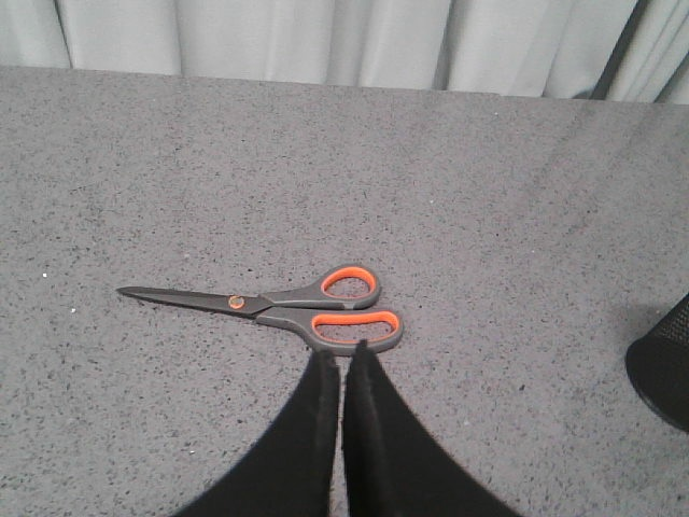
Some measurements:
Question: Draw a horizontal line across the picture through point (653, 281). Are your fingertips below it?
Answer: yes

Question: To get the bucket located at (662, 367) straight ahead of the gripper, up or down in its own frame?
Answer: down

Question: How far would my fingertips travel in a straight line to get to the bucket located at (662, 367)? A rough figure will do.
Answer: 35 centimetres

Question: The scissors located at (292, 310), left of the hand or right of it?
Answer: left

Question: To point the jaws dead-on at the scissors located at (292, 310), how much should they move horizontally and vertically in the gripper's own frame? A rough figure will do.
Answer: left 3 centimetres; down 11 centimetres

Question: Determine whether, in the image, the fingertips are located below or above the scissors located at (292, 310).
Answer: below

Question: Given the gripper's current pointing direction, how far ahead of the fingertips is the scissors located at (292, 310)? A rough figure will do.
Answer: 24 centimetres

